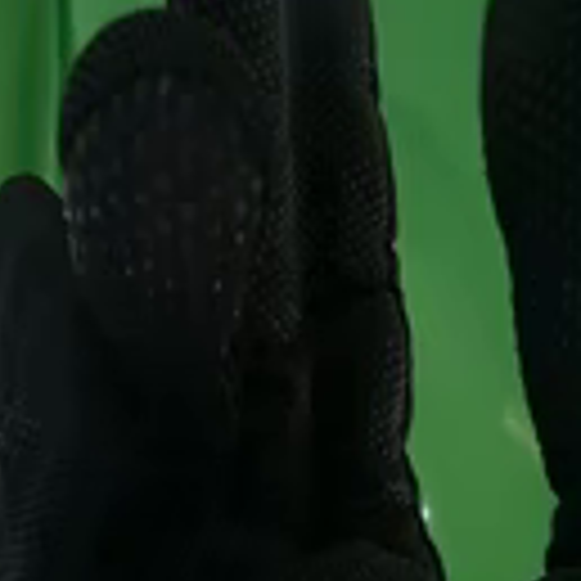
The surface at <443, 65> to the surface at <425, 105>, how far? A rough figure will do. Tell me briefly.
They're about 2 inches apart.
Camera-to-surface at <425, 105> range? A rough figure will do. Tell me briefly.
It's roughly 41 inches from the lens.
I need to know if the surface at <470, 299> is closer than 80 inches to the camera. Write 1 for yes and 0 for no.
1
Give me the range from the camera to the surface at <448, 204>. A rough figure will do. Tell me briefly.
Looks like 42 inches.
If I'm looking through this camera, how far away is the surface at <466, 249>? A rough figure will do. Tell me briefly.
The camera is 42 inches from the surface at <466, 249>.
